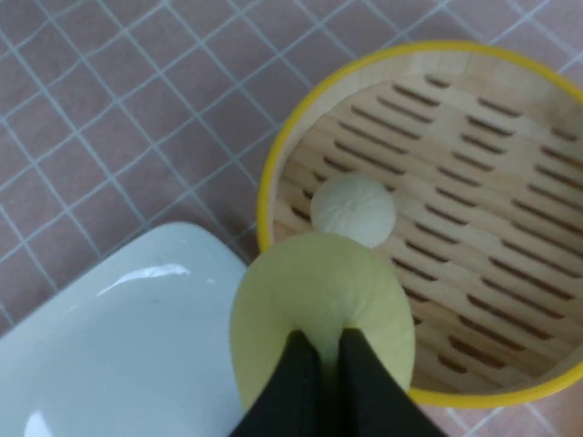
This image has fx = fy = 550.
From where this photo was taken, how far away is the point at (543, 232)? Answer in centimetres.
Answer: 34.2 cm
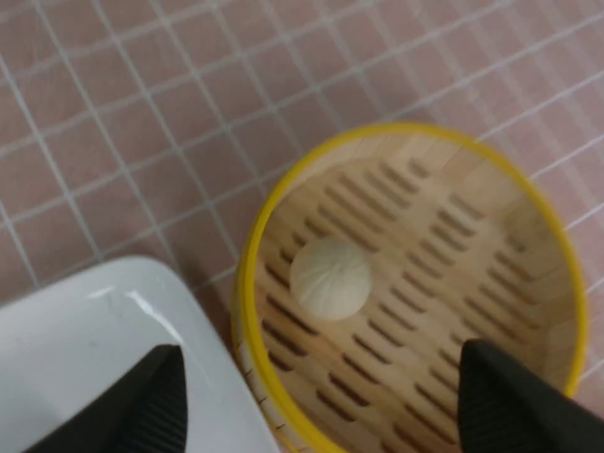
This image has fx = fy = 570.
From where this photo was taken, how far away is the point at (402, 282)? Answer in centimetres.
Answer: 39.3 cm
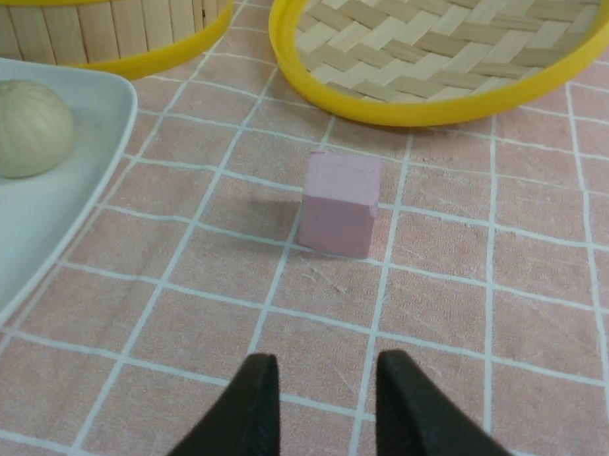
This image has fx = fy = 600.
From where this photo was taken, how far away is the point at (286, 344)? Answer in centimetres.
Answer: 24.6 cm
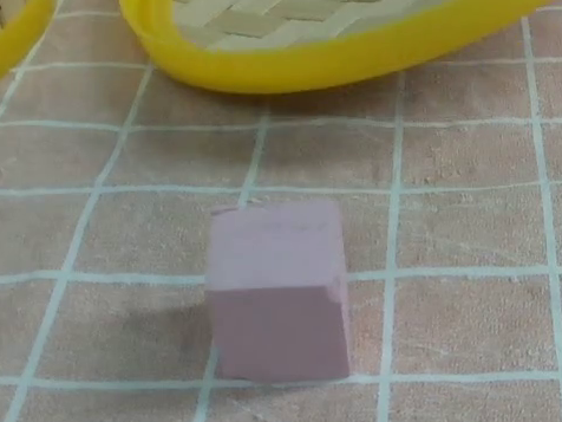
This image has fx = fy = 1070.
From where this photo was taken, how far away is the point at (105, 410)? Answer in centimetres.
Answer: 28.7 cm
